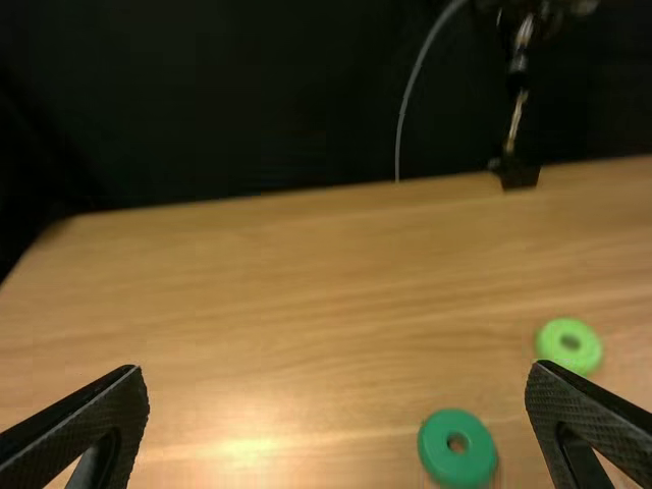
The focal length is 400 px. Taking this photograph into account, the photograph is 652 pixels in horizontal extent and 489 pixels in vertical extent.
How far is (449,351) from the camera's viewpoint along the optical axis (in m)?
0.37

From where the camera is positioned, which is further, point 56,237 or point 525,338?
point 56,237

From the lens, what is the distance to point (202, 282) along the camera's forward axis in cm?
47.0

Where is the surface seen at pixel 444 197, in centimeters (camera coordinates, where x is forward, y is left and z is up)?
(54.8, -15.8, 6.3)

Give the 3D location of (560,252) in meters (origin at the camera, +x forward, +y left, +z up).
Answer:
(0.454, -0.266, -0.011)

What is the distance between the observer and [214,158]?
2.102 ft

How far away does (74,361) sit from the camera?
402mm

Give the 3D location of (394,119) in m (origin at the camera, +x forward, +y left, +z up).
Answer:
(0.621, -0.102, 0.192)

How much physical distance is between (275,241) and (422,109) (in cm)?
31.0

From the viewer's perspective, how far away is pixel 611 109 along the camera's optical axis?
2.123 ft

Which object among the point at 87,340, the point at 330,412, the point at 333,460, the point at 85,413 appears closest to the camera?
the point at 85,413

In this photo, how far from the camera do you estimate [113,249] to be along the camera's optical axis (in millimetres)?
528

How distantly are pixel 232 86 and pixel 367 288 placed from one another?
352mm

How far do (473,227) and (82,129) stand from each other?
0.58 metres

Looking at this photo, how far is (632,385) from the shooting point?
336 millimetres

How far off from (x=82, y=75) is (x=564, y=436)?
0.66 m

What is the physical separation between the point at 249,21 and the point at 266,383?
0.45 m

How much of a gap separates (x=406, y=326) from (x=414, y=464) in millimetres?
129

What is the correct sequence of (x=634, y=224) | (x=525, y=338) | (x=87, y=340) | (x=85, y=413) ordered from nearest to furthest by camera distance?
(x=85, y=413) → (x=525, y=338) → (x=87, y=340) → (x=634, y=224)

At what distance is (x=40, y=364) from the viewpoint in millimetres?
404

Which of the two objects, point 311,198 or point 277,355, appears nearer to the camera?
point 277,355

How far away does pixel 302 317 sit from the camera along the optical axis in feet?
1.38
